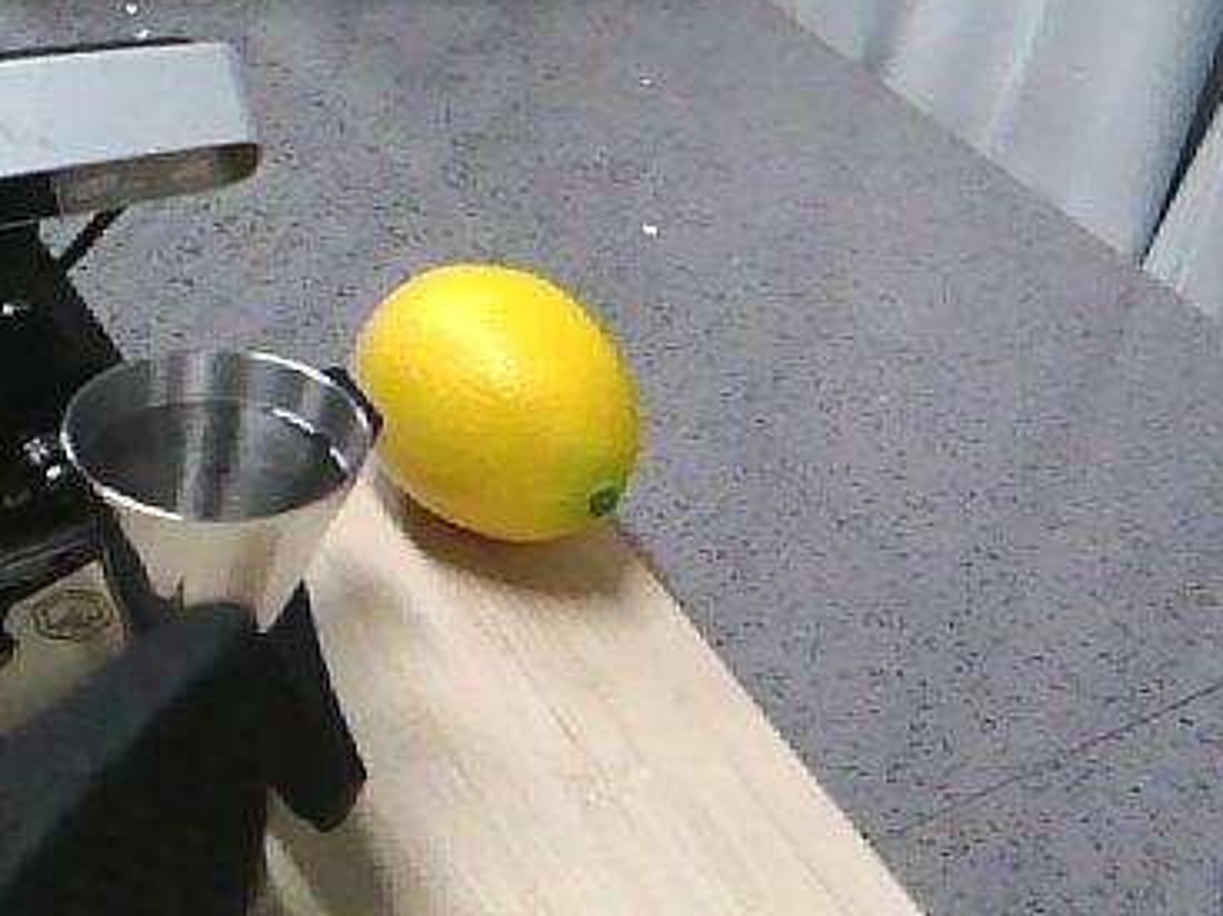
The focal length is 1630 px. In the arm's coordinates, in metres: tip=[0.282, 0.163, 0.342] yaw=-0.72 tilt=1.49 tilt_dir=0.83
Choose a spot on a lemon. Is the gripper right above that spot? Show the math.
Lemon: pixel (491, 371)
Where the gripper would land: below the image
Offset right in the image ≈ -0.048 m
Offset up in the image ≈ 0.261 m
Image right, in the arm's axes = (cos(yaw), sin(yaw)) = (cos(-0.72), sin(-0.72)) = (0.752, -0.659)
Image up, in the arm's axes = (-sin(yaw), cos(yaw)) = (0.659, 0.752)
Move = offset right · image right + offset up · image up = -0.048 · (0.752, -0.659) + 0.261 · (0.659, 0.752) = (0.136, 0.228) m
New position = tip + move = (0.282, 0.163) + (0.136, 0.228) = (0.418, 0.391) m
Distance to move = √(0.136² + 0.228²) = 0.265 m
Lined up (within 0.02 m)? 0.265 ≥ 0.02, so no
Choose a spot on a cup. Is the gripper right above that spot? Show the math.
Cup: pixel (218, 461)
Where the gripper would land: below the image
Offset right in the image ≈ -0.079 m
Offset up in the image ≈ 0.139 m
Image right, in the arm's axes = (cos(yaw), sin(yaw)) = (cos(-0.72), sin(-0.72)) = (0.752, -0.659)
Image up, in the arm's axes = (-sin(yaw), cos(yaw)) = (0.659, 0.752)
Move = offset right · image right + offset up · image up = -0.079 · (0.752, -0.659) + 0.139 · (0.659, 0.752) = (0.032, 0.157) m
New position = tip + move = (0.282, 0.163) + (0.032, 0.157) = (0.314, 0.320) m
Distance to move = √(0.032² + 0.157²) = 0.160 m
Lined up (within 0.02 m)? 0.160 ≥ 0.02, so no
